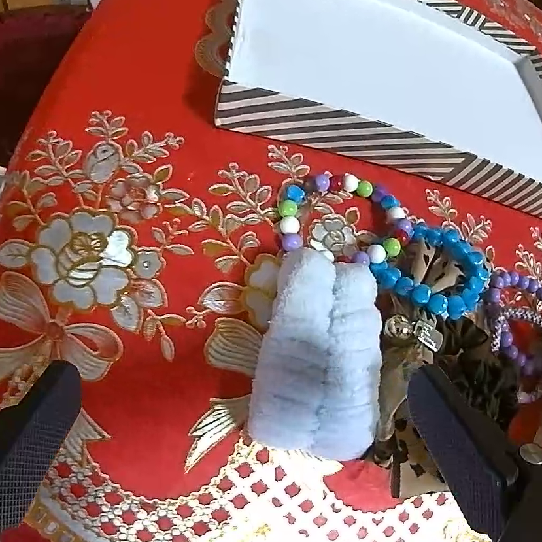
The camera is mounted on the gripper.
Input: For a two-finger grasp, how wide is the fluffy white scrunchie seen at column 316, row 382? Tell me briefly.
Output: Just about 47 millimeters.
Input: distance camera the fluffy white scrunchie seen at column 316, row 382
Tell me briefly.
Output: 140 millimeters or so.
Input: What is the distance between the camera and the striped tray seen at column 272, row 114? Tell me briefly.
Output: It's roughly 201 millimeters from the lens.
